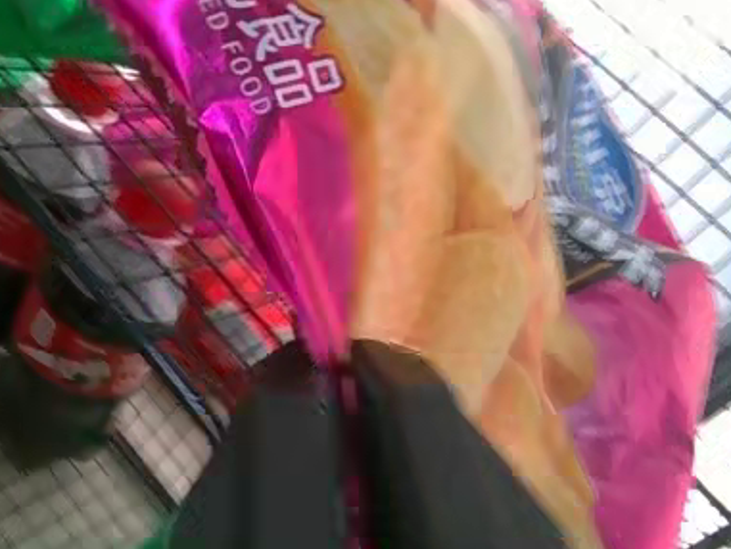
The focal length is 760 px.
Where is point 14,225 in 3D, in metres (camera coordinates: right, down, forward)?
(-0.146, -0.021, 0.301)

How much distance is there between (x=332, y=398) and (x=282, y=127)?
0.131ft

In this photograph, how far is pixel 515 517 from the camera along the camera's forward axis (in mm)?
68

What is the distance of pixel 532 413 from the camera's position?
0.421ft

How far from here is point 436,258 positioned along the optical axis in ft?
0.387

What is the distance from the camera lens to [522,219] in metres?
0.138

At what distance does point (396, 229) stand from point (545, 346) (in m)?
0.046

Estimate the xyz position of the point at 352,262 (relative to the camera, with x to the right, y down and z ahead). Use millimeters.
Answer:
(-2, -2, 103)

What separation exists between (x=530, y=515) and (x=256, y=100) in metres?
0.065

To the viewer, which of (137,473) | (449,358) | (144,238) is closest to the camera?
(449,358)

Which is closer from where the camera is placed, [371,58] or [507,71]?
[371,58]

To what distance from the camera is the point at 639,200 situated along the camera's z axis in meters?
0.210

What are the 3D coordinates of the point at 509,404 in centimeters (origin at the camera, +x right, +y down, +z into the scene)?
(2.3, 2.1, 12.4)

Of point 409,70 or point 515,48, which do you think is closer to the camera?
point 409,70

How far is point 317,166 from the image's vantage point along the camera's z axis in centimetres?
10.5

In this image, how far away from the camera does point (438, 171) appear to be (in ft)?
0.398

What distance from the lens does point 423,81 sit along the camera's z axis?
0.406ft

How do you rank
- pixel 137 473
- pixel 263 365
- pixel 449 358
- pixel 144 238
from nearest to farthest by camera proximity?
pixel 263 365 < pixel 449 358 < pixel 144 238 < pixel 137 473

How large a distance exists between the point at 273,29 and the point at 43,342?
8.66 inches

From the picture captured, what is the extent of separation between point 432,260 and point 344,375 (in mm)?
32

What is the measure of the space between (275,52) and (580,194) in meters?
0.111

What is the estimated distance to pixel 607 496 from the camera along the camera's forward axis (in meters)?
0.140

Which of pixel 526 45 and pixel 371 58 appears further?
pixel 526 45
